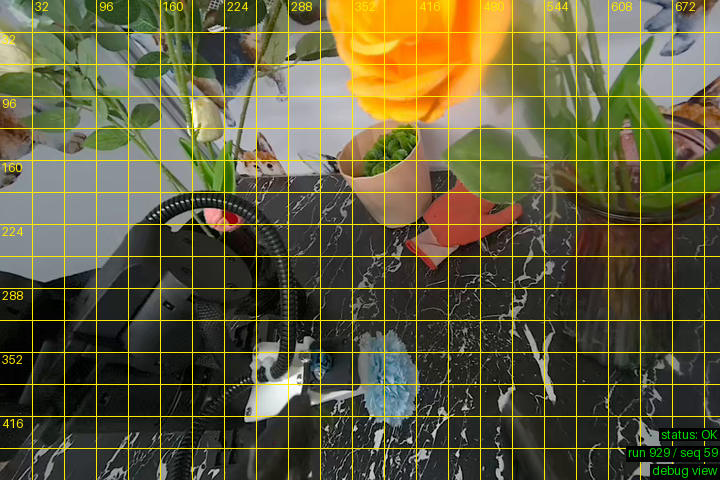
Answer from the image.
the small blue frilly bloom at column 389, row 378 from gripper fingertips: 18.4 cm
